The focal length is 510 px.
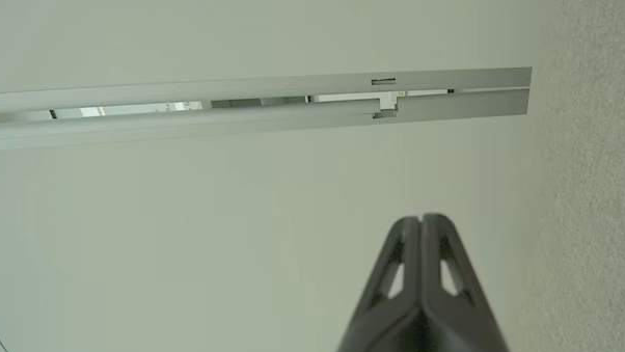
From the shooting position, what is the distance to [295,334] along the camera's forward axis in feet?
3.415

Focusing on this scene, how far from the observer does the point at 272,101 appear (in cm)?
80.3

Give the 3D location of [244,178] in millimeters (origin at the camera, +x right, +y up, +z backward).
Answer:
(-106, -4, -859)

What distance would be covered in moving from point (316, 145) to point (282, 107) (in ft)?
0.258

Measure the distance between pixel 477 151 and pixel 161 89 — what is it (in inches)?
19.08

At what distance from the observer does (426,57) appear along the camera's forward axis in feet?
2.393

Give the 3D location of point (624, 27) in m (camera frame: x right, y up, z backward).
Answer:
(0.153, 0.074, -0.233)

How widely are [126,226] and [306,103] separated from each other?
37.7cm

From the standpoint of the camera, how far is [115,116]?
0.815 m

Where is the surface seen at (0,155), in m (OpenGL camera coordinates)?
(-0.466, 0.031, -0.859)

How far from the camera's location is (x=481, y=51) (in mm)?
715

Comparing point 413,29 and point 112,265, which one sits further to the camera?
point 112,265

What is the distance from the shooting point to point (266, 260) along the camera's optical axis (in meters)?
0.943

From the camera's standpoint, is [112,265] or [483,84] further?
[112,265]

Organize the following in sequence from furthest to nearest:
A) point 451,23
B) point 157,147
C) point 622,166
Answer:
point 157,147 → point 451,23 → point 622,166

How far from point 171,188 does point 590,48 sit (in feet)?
2.345

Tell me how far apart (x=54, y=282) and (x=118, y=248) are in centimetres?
14.8

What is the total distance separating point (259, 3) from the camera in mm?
715

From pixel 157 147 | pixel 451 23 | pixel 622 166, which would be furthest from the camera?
pixel 157 147

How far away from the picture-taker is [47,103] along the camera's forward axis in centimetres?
80.7

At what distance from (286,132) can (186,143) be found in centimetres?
15.3

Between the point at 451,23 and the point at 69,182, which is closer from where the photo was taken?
the point at 451,23

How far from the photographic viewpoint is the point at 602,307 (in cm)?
26.4
